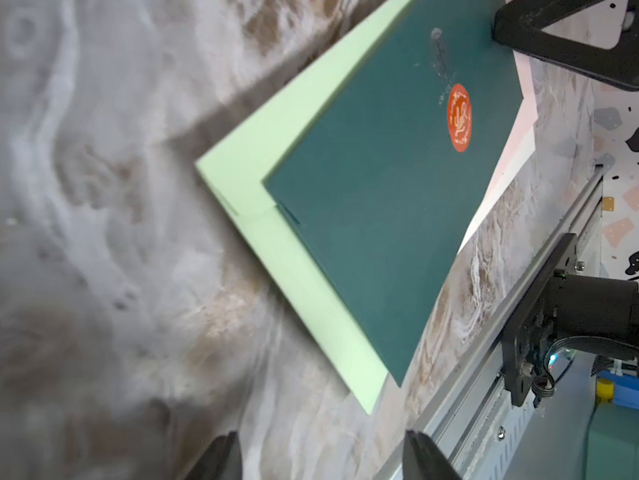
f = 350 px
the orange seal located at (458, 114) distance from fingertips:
15.6 cm
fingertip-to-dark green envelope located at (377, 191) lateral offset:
right 2.0 cm
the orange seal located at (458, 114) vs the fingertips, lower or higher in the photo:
higher
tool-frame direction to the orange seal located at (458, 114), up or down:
up
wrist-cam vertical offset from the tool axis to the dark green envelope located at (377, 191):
up 4.6 cm
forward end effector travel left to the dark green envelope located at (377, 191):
6.7 cm
